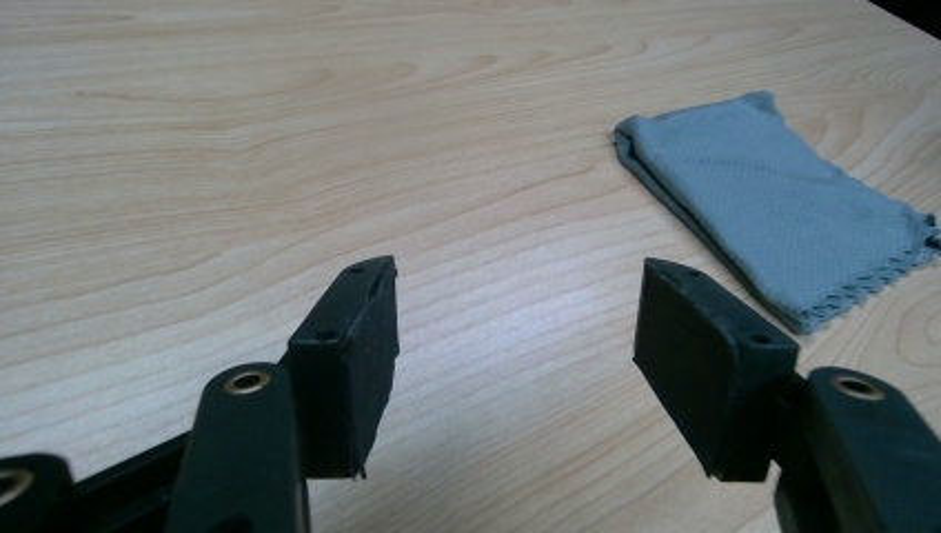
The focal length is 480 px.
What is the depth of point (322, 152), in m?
0.193
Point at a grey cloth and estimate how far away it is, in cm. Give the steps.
Pixel: (811, 236)
Edges: (694, 107), (878, 288)
Apparent span = sqrt((878 - 694)**2 + (288 - 107)**2) = 258 px
Physical span ~ 12.0 cm
Depth = focal length * physical span / apparent span = 480 * 12.0 / 258 = 22.3 cm
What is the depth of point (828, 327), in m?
0.186
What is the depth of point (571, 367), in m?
0.153
